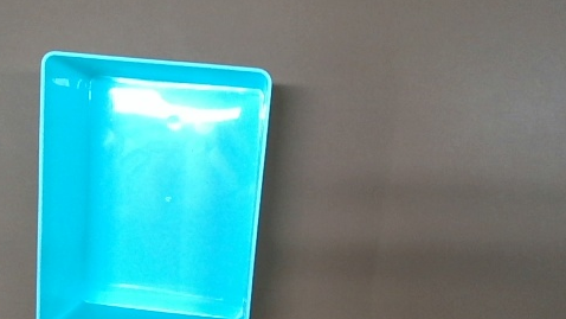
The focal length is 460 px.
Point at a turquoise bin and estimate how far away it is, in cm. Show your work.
Pixel: (153, 144)
Edge pixels: (39, 197), (257, 217)
Size in pixels = sqrt((257 - 39)^2 + (217 - 197)^2) = 219 px
True size ≈ 25.5 cm
Distance = focal length * true size / size in pixels = 460 * 25.5 / 219 = 53.6 cm
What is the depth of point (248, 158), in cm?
57.8
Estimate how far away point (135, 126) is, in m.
0.579
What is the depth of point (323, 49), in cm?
55.4
